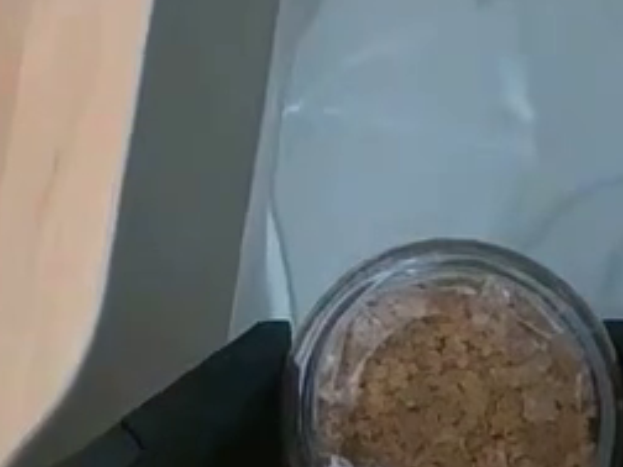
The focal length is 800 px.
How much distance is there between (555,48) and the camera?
0.170m

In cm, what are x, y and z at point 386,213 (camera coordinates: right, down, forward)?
(1.7, -0.4, 17.3)

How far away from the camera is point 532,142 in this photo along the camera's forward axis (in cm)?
16.9

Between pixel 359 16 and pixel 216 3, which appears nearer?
pixel 216 3

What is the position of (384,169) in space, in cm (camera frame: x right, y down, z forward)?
(1.6, -1.4, 17.4)

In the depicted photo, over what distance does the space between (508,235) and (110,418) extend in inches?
3.47

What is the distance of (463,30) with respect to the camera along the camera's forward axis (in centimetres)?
17.5

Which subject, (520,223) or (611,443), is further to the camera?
(520,223)

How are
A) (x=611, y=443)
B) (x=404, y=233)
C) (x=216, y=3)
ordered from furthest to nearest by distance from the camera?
(x=404, y=233) → (x=216, y=3) → (x=611, y=443)

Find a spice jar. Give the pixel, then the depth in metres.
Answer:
(451, 418), 0.083 metres

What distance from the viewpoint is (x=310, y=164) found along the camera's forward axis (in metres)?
0.177

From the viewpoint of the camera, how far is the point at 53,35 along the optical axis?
7.63 inches

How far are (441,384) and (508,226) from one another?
3.53 inches

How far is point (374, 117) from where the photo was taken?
0.176 metres

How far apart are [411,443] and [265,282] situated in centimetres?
9.4

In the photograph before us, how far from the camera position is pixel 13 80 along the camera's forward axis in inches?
7.65

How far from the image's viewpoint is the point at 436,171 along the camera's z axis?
172 millimetres

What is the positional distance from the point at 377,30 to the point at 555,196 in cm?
5.4
